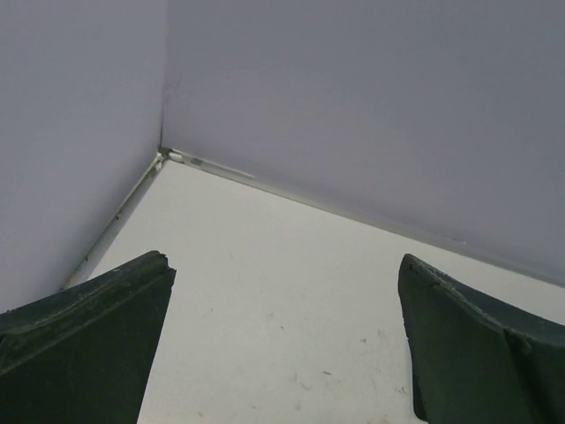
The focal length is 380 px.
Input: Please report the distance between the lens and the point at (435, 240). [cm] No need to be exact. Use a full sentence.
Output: The z-distance from the camera to the point at (435, 240) is 86 centimeters.
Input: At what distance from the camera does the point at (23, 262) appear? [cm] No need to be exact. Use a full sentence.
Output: The z-distance from the camera to the point at (23, 262) is 49 centimeters.
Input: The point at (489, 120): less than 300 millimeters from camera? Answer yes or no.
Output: no
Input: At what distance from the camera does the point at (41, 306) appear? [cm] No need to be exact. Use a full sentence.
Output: In camera coordinates, the point at (41, 306) has a depth of 9 centimeters.
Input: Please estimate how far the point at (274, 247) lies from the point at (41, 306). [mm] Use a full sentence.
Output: The actual distance between the point at (274, 247) and the point at (41, 306) is close to 640 millimeters.
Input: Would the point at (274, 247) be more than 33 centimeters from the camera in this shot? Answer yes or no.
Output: yes
